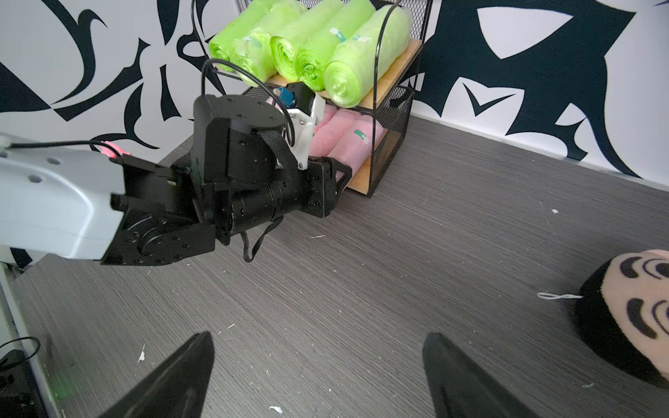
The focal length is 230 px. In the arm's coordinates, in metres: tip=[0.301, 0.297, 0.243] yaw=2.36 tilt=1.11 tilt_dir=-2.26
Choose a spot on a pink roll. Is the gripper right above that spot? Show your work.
Pink roll: pixel (324, 141)
Going straight down, the gripper lands at: (355, 379)
Offset right in the picture ≈ -0.026 m
Offset up in the picture ≈ 0.315 m
Picture right, in the arm's axes = (cos(yaw), sin(yaw)) = (cos(2.36), sin(2.36)) = (-0.710, 0.704)
Picture up, in the arm's axes = (-sin(yaw), cos(yaw)) = (-0.704, -0.710)
Move = offset right × picture right + offset up × picture up = -0.026 × (-0.710, 0.704) + 0.315 × (-0.704, -0.710) = (-0.203, -0.242) m
New position = tip + move = (0.301, 0.297) + (-0.203, -0.242) = (0.098, 0.055) m
Distance to move = √((-0.203)² + (-0.242)²) = 0.316 m
Lined up (within 0.02 m)? 0.316 ≥ 0.02, so no
